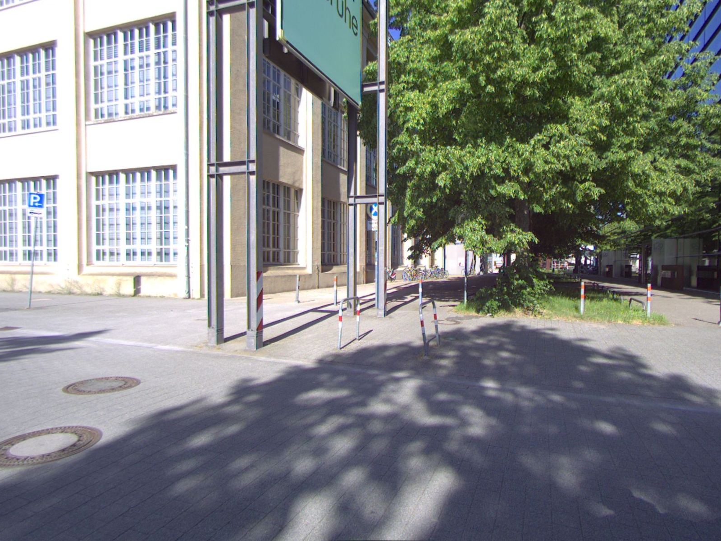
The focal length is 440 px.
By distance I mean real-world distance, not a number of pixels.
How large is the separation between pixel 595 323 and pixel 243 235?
8.10 metres

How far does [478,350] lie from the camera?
24.4ft

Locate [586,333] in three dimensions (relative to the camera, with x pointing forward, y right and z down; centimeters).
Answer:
(899, 471, 125)

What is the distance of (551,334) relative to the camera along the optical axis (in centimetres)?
874

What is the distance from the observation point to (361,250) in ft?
91.2

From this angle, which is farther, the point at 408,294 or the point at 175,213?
the point at 408,294

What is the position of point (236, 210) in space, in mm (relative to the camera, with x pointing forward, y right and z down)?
(16653, -4539, -2133)

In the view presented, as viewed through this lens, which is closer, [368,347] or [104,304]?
[368,347]

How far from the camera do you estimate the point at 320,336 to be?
8.58m

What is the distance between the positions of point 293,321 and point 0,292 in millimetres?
13702

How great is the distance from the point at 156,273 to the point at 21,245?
27.3 feet

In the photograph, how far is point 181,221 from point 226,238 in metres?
1.58

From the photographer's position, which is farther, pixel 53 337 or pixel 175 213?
pixel 175 213

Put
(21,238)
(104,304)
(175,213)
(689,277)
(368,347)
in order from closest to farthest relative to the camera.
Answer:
(368,347) < (104,304) < (175,213) < (21,238) < (689,277)

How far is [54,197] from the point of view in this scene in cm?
1915

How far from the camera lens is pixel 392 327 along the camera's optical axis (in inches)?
368

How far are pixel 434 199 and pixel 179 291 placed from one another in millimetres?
9443

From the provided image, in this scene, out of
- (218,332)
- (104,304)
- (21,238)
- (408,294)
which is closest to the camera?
(218,332)

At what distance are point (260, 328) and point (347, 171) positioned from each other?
4.83 metres

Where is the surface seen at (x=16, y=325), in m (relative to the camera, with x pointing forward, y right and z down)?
(9.70, -7.22, 1.11)

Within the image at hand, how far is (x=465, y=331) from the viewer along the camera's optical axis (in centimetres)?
905

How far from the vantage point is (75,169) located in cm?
1809

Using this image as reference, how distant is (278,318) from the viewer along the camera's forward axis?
10.6 meters
